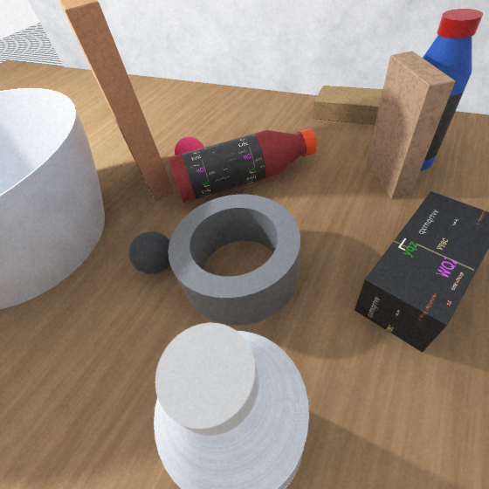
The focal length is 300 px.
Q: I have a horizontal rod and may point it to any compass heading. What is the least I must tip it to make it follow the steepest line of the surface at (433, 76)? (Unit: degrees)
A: 0°
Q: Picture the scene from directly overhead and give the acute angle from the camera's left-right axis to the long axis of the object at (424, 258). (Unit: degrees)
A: 48°
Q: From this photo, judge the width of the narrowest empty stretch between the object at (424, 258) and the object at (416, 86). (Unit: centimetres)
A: 4cm
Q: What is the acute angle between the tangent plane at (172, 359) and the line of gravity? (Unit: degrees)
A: 90°
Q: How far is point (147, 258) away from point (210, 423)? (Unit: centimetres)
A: 21cm
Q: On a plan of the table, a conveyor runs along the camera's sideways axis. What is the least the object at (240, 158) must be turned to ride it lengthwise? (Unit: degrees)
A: 17°
